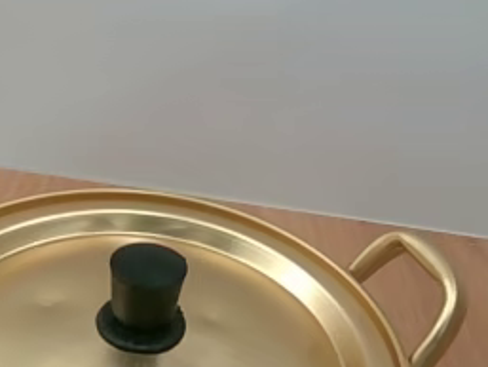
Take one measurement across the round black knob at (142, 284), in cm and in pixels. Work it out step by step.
True size ≈ 3.3 cm
Endpoints: (138, 352), (145, 244)
Size in the image = √((145 − 138)² + (352 − 244)²) = 108 px
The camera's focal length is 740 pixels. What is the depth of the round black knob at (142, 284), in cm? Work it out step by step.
Distance = focal length × true size ÷ size in the image = 740 × 3.3 ÷ 108 = 22.6 cm
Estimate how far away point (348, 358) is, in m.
0.24
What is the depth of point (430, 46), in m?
0.39
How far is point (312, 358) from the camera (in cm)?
24.0
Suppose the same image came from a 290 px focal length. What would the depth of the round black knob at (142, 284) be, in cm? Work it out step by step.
Distance = focal length × true size ÷ size in the image = 290 × 3.3 ÷ 108 = 8.9 cm
